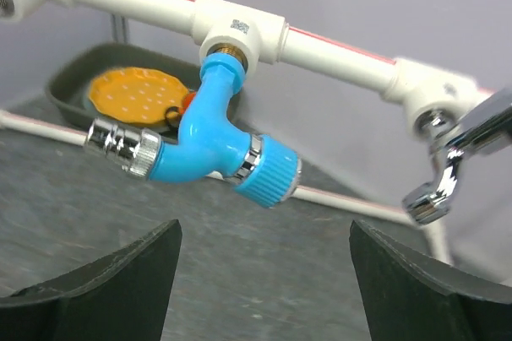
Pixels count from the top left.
Input: Along the direction of approach, how far does the blue faucet at (264, 168) lie ahead of the tips in centimeters?
Output: 3.7 centimetres.
